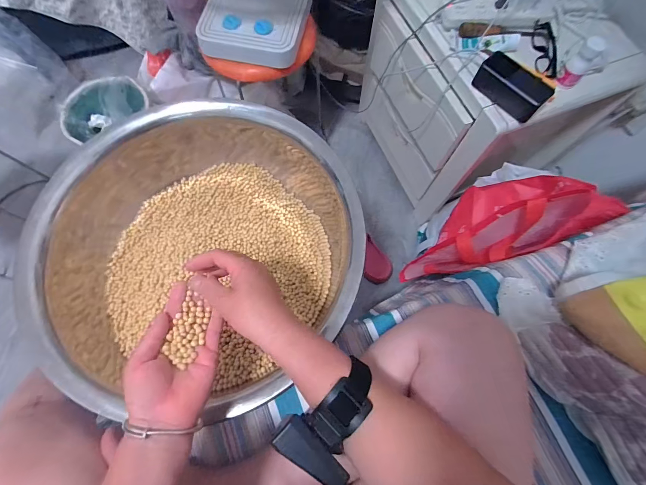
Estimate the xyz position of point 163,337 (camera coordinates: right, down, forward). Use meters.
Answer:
(-0.167, 0.100, 0.331)

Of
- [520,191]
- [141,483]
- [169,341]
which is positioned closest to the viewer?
[141,483]

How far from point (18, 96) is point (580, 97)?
1.718 m

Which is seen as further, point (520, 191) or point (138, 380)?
point (520, 191)

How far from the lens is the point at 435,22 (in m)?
0.698

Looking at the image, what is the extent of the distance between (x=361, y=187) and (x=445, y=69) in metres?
0.494

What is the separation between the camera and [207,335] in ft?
1.107

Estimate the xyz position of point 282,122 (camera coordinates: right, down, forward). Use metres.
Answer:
(-0.068, -0.200, 0.526)

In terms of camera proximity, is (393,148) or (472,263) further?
(393,148)

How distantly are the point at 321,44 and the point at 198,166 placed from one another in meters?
0.731

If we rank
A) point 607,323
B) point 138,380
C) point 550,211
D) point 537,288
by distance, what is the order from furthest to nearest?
1. point 550,211
2. point 537,288
3. point 607,323
4. point 138,380

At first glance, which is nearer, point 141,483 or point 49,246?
point 141,483

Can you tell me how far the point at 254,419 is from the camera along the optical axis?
415 millimetres

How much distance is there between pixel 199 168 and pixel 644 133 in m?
1.062

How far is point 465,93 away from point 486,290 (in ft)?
1.404

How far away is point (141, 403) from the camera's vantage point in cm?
29.3

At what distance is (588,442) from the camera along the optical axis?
0.393 metres

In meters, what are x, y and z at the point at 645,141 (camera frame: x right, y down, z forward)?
(0.789, -0.247, 0.771)

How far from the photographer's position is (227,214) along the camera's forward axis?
1.856 ft

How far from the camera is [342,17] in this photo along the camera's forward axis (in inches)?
38.29

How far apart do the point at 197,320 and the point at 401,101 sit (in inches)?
31.23

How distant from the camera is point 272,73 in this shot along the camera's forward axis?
0.737 metres

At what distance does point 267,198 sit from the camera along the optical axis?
1.936 ft
